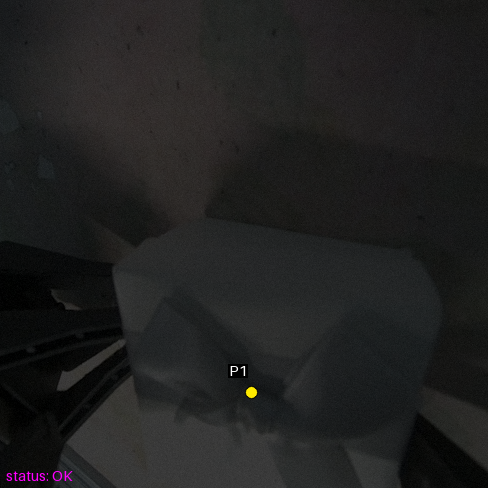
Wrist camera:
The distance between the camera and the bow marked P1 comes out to 3 inches.
